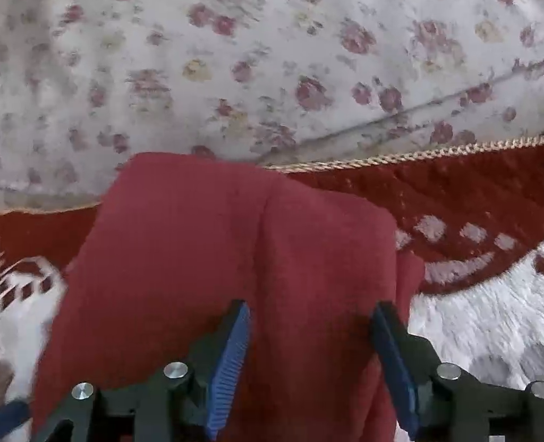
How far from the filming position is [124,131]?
11.69 inches

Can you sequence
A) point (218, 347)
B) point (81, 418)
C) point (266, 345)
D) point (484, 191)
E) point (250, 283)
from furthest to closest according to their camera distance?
point (484, 191) → point (250, 283) → point (266, 345) → point (218, 347) → point (81, 418)

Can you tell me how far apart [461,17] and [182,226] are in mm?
272

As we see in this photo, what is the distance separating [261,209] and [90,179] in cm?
26.7

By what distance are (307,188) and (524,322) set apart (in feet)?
0.514

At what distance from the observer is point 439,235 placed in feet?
0.685

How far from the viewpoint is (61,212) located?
0.361m

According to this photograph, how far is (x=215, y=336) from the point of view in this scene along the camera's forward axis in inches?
3.83

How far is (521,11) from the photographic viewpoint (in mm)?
182

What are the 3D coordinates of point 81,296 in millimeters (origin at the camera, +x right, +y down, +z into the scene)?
(-109, 41, 158)

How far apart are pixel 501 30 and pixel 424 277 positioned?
22.7 centimetres

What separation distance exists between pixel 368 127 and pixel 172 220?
17.5cm

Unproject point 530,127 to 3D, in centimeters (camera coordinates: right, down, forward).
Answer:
(23.6, -8.9, 22.3)

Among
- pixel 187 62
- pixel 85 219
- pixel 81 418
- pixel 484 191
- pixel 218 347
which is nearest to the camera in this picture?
pixel 81 418

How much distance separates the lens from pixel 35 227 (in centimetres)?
34.9

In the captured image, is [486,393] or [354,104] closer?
[486,393]

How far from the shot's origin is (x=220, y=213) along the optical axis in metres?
0.175

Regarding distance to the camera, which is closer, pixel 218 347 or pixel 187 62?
pixel 218 347

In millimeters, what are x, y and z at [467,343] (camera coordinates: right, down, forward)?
(108, 70, 150)

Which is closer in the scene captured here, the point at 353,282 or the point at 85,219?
the point at 353,282

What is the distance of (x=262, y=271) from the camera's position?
0.146m

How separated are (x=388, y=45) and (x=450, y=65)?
0.181 feet

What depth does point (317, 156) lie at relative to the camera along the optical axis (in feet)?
0.915
